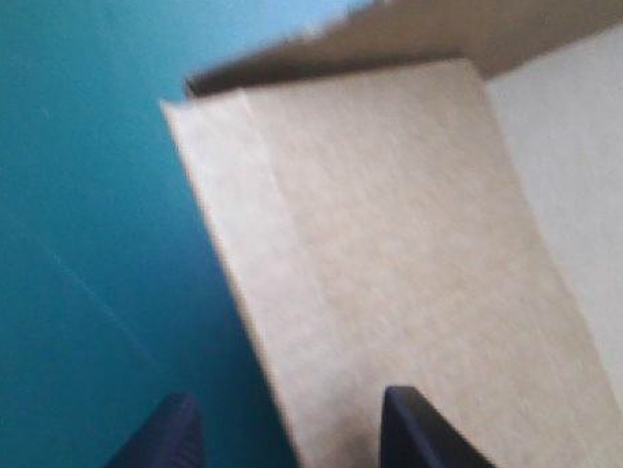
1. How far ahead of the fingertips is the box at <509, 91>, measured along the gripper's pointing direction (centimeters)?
11.6
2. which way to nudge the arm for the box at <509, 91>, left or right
right
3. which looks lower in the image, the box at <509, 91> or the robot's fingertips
the robot's fingertips
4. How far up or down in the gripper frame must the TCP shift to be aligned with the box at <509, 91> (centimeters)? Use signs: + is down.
-4.7
